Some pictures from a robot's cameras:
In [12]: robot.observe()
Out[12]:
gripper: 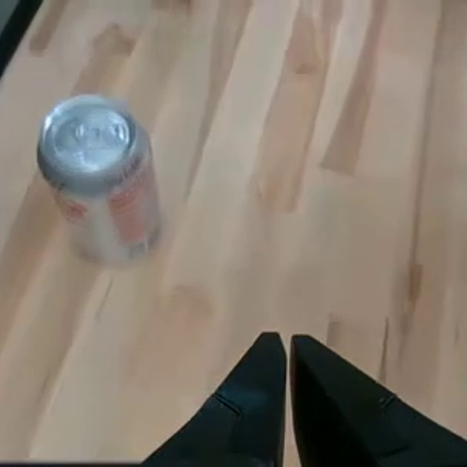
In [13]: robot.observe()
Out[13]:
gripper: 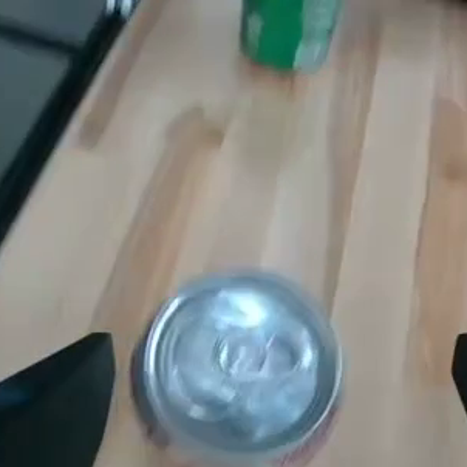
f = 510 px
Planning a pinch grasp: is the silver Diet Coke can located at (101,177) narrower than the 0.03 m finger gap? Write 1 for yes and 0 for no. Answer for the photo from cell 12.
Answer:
0
